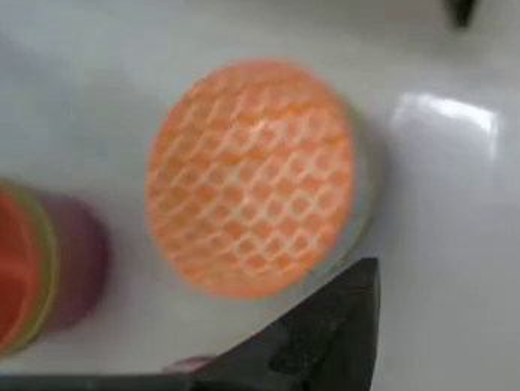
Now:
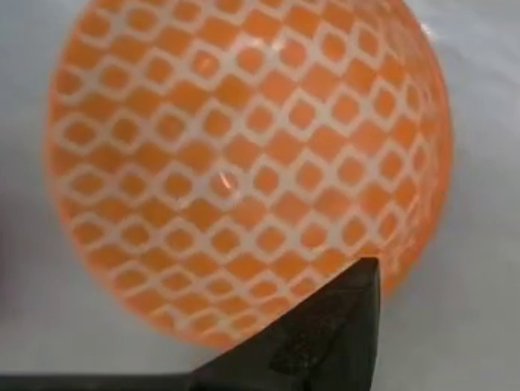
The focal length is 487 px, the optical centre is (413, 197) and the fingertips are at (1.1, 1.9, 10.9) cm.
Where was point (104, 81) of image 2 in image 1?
[179, 149]
